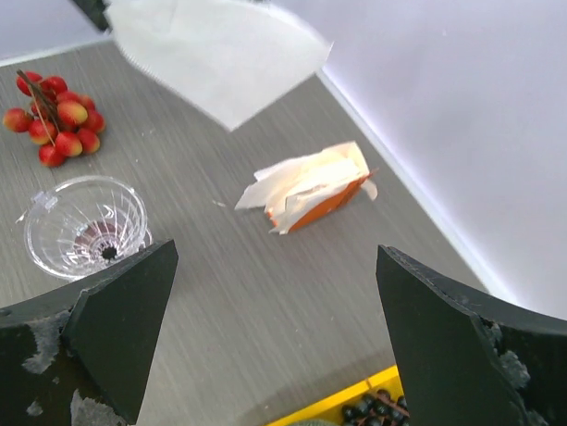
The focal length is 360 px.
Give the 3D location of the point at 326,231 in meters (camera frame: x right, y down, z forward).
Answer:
(0.073, 0.030, 0.611)

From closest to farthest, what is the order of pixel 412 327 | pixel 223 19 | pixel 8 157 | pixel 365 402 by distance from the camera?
pixel 412 327, pixel 223 19, pixel 365 402, pixel 8 157

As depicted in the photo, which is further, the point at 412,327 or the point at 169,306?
the point at 169,306

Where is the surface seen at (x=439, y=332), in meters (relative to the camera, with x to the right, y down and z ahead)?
(0.040, 0.030, 0.092)

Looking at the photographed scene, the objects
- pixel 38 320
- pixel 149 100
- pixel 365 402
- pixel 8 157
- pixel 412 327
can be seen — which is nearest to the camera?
pixel 38 320

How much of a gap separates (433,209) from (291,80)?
1.764 feet

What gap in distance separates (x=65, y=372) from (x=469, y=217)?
2.176 ft

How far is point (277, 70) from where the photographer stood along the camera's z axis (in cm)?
21.6

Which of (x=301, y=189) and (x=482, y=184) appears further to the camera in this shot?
(x=482, y=184)

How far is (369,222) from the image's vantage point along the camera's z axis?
63.3 centimetres

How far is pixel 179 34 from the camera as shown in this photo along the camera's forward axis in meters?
0.214

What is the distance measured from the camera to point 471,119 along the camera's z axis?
0.550m

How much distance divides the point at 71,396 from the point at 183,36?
0.657 feet

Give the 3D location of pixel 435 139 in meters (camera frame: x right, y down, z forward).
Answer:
(0.262, -0.127, 0.624)

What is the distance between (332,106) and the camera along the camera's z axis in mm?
745

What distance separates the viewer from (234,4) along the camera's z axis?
0.195 meters

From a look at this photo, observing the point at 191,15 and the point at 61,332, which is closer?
the point at 61,332

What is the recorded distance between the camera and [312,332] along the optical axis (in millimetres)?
531

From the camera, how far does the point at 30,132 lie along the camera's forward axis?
1.759 ft

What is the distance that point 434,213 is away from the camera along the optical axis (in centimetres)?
66.8

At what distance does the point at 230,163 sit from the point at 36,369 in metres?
0.585

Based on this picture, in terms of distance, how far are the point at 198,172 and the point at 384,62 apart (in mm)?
385

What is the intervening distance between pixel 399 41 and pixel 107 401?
65.6 cm
